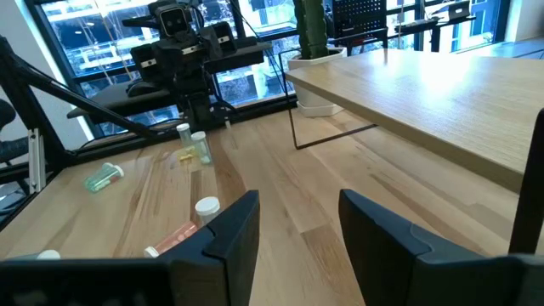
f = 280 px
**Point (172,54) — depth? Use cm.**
47.8

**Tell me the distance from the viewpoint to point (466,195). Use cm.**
33.2

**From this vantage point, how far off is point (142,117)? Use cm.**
100.5

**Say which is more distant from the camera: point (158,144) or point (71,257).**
point (158,144)

